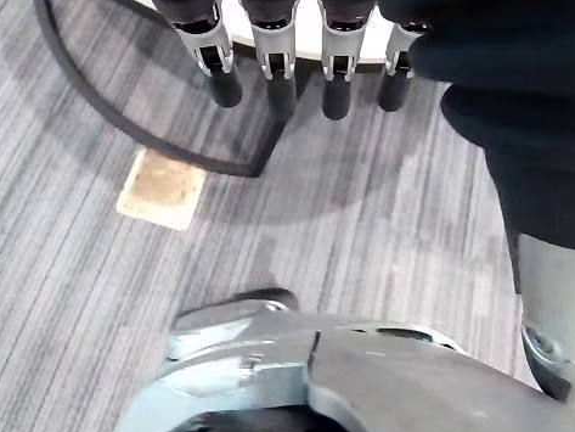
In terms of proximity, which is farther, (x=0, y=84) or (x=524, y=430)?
(x=0, y=84)

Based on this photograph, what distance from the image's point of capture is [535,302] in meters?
0.071

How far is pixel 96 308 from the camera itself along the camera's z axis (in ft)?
1.826

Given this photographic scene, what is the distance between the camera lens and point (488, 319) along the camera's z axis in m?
0.678

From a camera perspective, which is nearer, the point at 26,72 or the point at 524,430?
the point at 524,430

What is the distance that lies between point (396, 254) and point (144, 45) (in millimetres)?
571

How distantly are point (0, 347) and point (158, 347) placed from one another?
196 millimetres

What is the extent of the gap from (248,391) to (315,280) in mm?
531

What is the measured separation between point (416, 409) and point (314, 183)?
1.911 ft

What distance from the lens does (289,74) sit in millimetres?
162

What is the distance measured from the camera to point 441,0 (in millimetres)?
61

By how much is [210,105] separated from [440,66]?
62.5cm

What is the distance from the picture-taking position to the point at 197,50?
13.0cm

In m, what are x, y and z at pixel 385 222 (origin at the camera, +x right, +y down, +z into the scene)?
(0.183, 0.011, 0.668)

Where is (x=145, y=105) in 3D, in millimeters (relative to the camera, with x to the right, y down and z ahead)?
(-232, -183, 623)

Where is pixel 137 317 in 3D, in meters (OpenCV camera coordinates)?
(-0.217, 0.147, 0.566)

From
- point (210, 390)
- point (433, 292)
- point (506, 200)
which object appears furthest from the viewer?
point (433, 292)

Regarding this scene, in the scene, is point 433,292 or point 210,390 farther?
point 433,292

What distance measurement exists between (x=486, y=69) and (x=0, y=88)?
2.373 ft

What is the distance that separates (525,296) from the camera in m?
0.072

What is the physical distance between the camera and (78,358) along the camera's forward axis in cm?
54.1

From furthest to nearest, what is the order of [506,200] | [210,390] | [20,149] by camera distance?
[20,149] → [210,390] → [506,200]

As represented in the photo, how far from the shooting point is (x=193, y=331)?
0.231m
